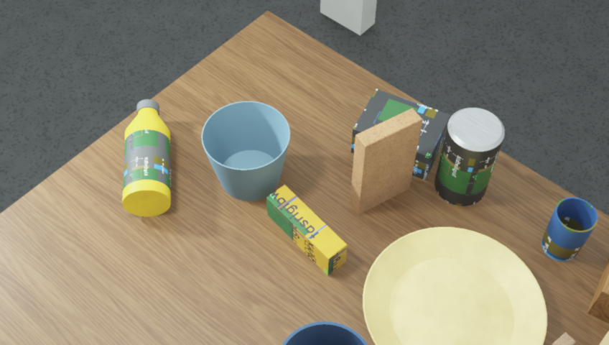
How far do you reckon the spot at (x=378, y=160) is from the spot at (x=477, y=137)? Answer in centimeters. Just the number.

11.6

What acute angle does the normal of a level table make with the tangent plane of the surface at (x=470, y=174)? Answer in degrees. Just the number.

0

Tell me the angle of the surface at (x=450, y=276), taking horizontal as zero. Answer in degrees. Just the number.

0

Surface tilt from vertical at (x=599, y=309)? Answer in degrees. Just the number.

0

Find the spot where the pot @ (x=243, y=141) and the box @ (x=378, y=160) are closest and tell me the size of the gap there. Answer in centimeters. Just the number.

8.2

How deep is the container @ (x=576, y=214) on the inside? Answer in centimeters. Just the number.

6.2

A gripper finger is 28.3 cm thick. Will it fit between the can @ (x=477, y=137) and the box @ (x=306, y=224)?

Nope

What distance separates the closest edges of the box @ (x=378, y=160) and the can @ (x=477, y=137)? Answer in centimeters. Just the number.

3.2

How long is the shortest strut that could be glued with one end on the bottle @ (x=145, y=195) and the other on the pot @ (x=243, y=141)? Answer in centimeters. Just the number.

5.5

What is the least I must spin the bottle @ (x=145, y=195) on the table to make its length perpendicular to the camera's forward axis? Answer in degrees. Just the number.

84

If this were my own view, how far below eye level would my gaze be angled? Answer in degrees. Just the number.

54

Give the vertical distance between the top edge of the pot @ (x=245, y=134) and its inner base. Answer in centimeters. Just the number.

8.1

